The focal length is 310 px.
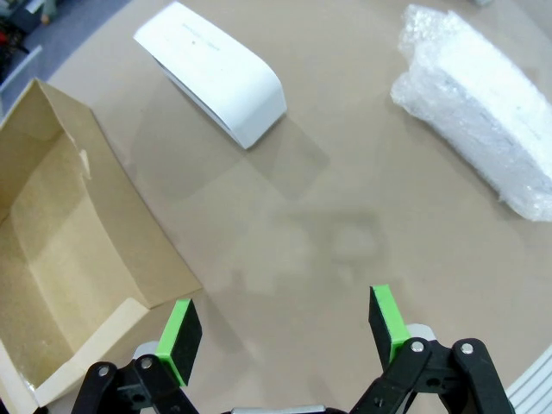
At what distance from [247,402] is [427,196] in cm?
23.2

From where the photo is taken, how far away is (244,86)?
190 millimetres

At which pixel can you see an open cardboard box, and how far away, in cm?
(59, 251), 28.0 cm

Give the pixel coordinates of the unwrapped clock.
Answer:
(216, 73)

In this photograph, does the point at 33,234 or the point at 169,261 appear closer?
the point at 169,261

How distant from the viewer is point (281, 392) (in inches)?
9.27

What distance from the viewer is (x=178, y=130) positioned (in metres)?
0.27

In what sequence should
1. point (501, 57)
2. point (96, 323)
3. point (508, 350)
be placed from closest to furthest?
point (501, 57)
point (508, 350)
point (96, 323)

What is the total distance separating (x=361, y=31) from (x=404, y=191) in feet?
0.51

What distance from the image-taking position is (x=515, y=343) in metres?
0.21

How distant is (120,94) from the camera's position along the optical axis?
288 millimetres

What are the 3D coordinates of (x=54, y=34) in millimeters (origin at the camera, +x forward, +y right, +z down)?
(1539, -1578, -1249)

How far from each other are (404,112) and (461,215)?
0.319ft

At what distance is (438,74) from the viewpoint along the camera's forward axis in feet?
0.56

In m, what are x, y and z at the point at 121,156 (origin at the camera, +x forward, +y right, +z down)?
(0.280, -0.155, -0.055)

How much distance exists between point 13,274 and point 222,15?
14.37 inches

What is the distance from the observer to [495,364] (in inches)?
8.16

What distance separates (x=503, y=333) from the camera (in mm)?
209

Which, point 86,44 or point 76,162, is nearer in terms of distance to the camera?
point 76,162
